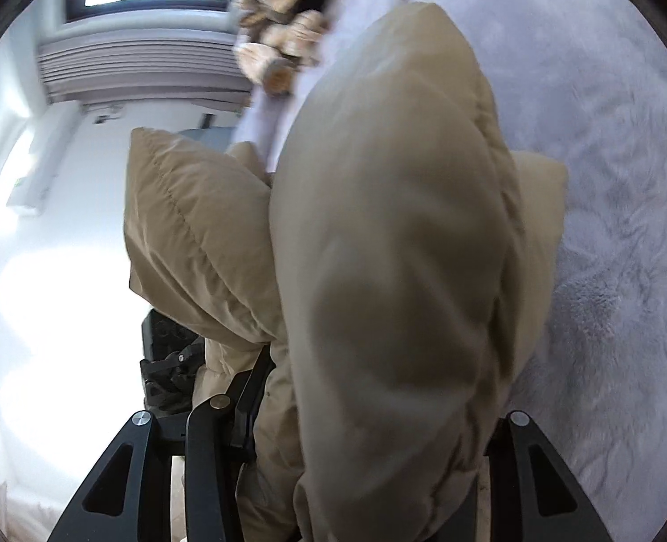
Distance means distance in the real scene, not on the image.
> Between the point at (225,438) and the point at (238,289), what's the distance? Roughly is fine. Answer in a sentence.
Measured point to point, the point at (225,438) and the point at (238,289) are 5 centimetres apart.
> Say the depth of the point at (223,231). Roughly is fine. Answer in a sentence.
The estimated depth of the point at (223,231) from the camera is 9 centimetres.
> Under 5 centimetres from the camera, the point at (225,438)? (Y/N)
N
